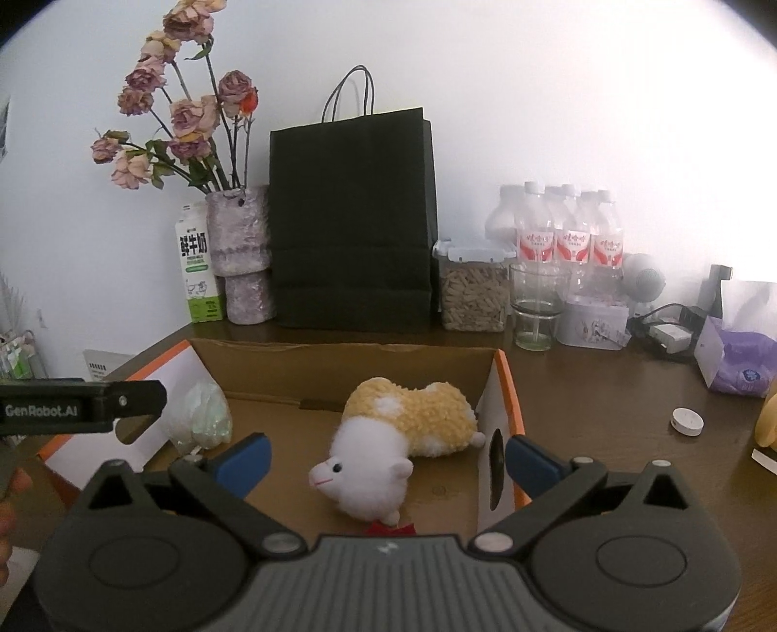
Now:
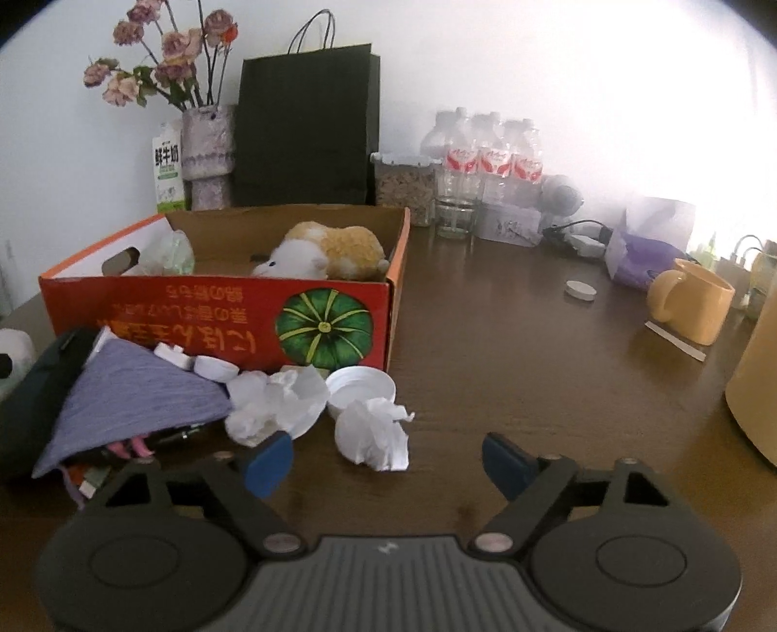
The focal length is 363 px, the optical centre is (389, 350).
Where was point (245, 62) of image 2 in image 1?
[273, 134]
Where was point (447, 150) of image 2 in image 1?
[519, 235]
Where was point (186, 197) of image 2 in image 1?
[219, 294]
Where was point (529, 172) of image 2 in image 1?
[610, 256]
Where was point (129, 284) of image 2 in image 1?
hidden
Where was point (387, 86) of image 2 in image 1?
[441, 157]
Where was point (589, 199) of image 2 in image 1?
[670, 274]
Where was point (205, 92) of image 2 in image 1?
[229, 172]
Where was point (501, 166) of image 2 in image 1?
[580, 252]
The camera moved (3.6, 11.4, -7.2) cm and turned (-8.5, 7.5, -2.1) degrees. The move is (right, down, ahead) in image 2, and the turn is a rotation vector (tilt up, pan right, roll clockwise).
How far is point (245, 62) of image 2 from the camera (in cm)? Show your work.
Same point in image 1: (273, 134)
Lens distortion: too large to triangulate
Depth ≈ 46.7 cm
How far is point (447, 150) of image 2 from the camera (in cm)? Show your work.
Same point in image 1: (519, 235)
Lens distortion: too large to triangulate
Depth ≈ 58.9 cm
